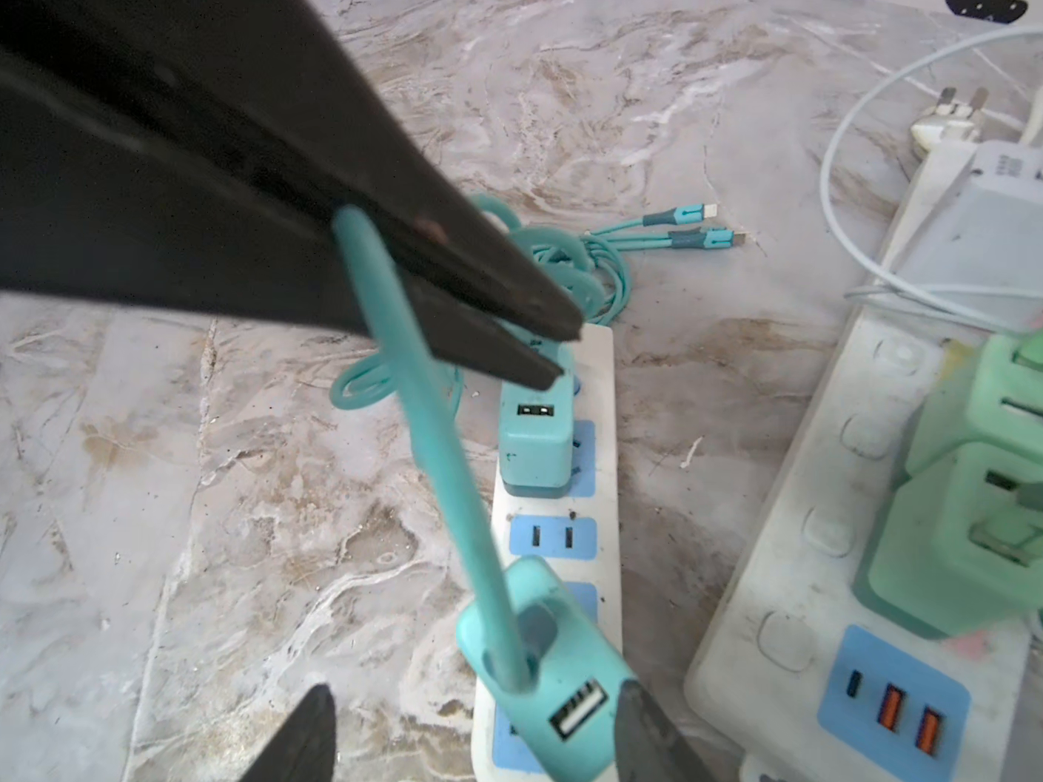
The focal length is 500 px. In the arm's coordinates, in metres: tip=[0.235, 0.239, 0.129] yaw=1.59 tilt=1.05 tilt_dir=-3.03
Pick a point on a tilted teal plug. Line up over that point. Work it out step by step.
Tilted teal plug: at (582, 675)
Going straight down, the gripper lands at: (518, 738)
Offset right in the image ≈ 0.020 m
Offset up in the image ≈ 0.007 m
Image right, in the arm's axes = (cos(yaw), sin(yaw)) = (cos(1.59), sin(1.59)) = (-0.019, 1.000)
Image up, in the arm's axes = (-sin(yaw), cos(yaw)) = (-1.000, -0.019)
Move = offset right × image right + offset up × image up = 0.020 × (-0.019, 1.000) + 0.007 × (-1.000, -0.019) = (-0.007, 0.020) m
Goal = tip + move = (0.235, 0.239) + (-0.007, 0.020) = (0.228, 0.259) m
Distance to move = √((-0.007)² + 0.020²) = 0.021 m
Lined up to begin with (within 0.02 m)? 0.021 ≥ 0.02, so no
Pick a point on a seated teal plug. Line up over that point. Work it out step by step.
Seated teal plug: at (535, 446)
Going straight down, the gripper lands at: (518, 738)
Offset right in the image ≈ 0.013 m
Offset up in the image ≈ 0.079 m
Image right, in the arm's axes = (cos(yaw), sin(yaw)) = (cos(1.59), sin(1.59)) = (-0.019, 1.000)
Image up, in the arm's axes = (-sin(yaw), cos(yaw)) = (-1.000, -0.019)
Move = offset right × image right + offset up × image up = 0.013 × (-0.019, 1.000) + 0.079 × (-1.000, -0.019) = (-0.079, 0.011) m
Goal = tip + move = (0.235, 0.239) + (-0.079, 0.011) = (0.156, 0.250) m
Distance to move = √((-0.079)² + 0.011²) = 0.080 m
Lined up to begin with (within 0.02 m)? 0.080 ≥ 0.02, so no
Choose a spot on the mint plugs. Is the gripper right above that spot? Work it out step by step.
Mint plugs: at (958, 553)
Going straight down, the gripper lands at: (518, 738)
Offset right in the image ≈ 0.119 m
Offset up in the image ≈ 0.036 m
Image right, in the arm's axes = (cos(yaw), sin(yaw)) = (cos(1.59), sin(1.59)) = (-0.019, 1.000)
Image up, in the arm's axes = (-sin(yaw), cos(yaw)) = (-1.000, -0.019)
Move = offset right × image right + offset up × image up = 0.119 × (-0.019, 1.000) + 0.036 × (-1.000, -0.019) = (-0.038, 0.118) m
Goal = tip + move = (0.235, 0.239) + (-0.038, 0.118) = (0.197, 0.357) m
Distance to move = √((-0.038)² + 0.118²) = 0.124 m
Lined up (within 0.02 m)? 0.124 ≥ 0.02, so no
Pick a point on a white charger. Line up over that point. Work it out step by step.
White charger: at (1013, 229)
Going straight down, the gripper lands at: (518, 738)
Offset right in the image ≈ 0.187 m
Offset up in the image ≈ 0.143 m
Image right, in the arm's axes = (cos(yaw), sin(yaw)) = (cos(1.59), sin(1.59)) = (-0.019, 1.000)
Image up, in the arm's axes = (-sin(yaw), cos(yaw)) = (-1.000, -0.019)
Move = offset right × image right + offset up × image up = 0.187 × (-0.019, 1.000) + 0.143 × (-1.000, -0.019) = (-0.147, 0.184) m
Goal = tip + move = (0.235, 0.239) + (-0.147, 0.184) = (0.088, 0.423) m
Distance to move = √((-0.147)² + 0.184²) = 0.236 m
Lined up to begin with (within 0.02 m)? 0.236 ≥ 0.02, so no
